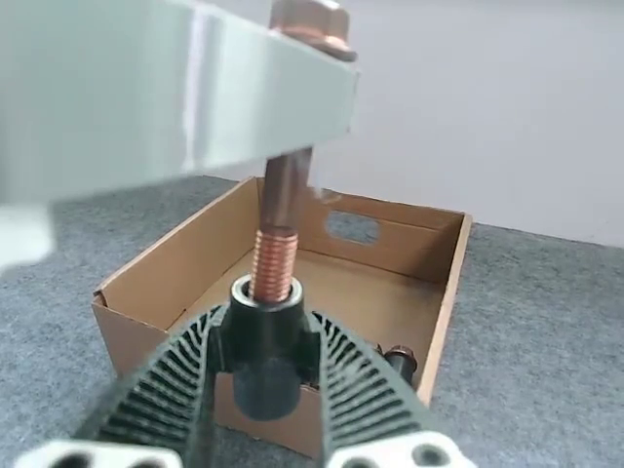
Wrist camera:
The spot at pixel (x=621, y=160) lies at a distance from the sleeve near (x=264, y=363) of about 15.3 in.
The distance from the camera to the sleeve near (x=264, y=363) is 4.2 in.
The range from the camera to the spot at pixel (x=472, y=29) is 14.2 in.
